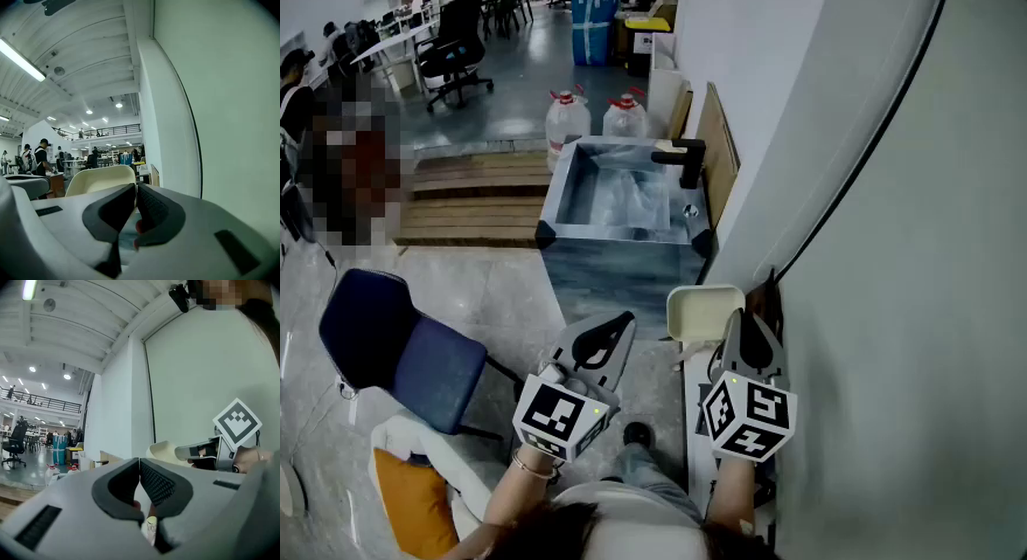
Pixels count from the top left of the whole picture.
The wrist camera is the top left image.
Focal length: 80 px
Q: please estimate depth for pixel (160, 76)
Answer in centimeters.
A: 53.3 cm
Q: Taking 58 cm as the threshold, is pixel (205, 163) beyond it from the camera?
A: No
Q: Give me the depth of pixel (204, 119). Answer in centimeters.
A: 35.6 cm
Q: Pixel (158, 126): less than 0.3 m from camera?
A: No
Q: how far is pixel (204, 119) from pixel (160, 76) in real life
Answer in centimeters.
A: 46.0 cm
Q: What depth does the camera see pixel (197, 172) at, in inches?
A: 16.5 in
